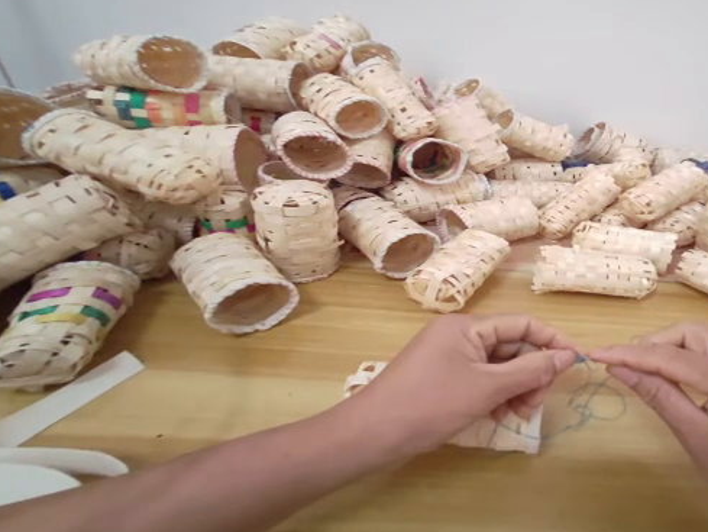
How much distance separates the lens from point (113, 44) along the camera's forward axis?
1.457ft

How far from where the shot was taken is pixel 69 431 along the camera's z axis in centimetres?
35.0

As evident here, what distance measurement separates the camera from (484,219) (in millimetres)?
461

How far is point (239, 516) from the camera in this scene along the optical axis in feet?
0.696

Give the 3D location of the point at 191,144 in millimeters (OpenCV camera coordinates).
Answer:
(-133, -143, 453)

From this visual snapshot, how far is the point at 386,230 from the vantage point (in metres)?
0.429

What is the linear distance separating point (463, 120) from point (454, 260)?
9.12 inches

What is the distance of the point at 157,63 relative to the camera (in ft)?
1.631

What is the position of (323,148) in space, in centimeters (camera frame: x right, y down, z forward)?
(-3.2, -17.1, 52.3)

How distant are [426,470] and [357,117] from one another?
43.4 cm

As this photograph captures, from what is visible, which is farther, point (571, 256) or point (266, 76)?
point (266, 76)

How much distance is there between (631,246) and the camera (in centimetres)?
41.5

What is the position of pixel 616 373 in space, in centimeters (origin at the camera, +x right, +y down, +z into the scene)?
(13.6, 7.8, 22.5)

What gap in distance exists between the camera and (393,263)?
0.490 m

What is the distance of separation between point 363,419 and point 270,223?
247 millimetres

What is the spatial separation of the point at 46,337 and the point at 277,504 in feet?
0.713

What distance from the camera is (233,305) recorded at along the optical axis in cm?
43.4

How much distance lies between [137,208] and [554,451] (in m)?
0.427

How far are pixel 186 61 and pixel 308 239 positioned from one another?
9.84 inches
